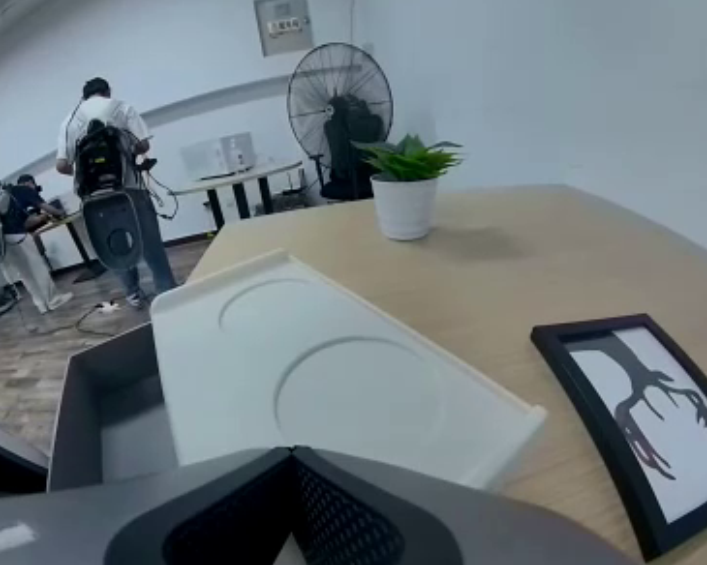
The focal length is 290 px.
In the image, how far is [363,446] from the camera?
4.37 inches

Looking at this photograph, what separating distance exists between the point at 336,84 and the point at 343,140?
1.325ft

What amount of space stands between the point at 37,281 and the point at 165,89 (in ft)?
7.14

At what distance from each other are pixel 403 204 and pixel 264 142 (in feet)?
8.71

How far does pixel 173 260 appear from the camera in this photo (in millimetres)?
2573

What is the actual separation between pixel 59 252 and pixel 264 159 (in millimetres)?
3031

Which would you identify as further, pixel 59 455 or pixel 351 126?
pixel 351 126

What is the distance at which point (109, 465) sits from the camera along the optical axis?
145 mm

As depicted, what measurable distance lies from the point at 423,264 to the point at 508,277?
0.11m

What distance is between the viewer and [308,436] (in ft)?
0.38

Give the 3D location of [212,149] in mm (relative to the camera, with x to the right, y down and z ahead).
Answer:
(-869, -870, 1646)

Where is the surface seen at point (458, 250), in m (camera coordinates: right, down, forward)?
(0.159, -0.049, 0.444)

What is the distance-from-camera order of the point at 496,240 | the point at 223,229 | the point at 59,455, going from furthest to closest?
1. the point at 223,229
2. the point at 496,240
3. the point at 59,455

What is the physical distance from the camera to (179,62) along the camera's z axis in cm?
205.1

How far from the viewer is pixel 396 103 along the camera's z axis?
81.61 inches

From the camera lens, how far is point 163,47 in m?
1.94

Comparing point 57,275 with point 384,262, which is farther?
point 57,275

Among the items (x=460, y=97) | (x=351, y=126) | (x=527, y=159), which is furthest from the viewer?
(x=351, y=126)

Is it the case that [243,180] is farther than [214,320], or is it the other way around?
[243,180]

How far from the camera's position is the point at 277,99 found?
2.45m

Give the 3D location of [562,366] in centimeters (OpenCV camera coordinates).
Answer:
(17.4, 6.5, 21.6)

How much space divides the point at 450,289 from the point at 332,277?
0.502 feet

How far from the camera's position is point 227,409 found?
0.421 feet
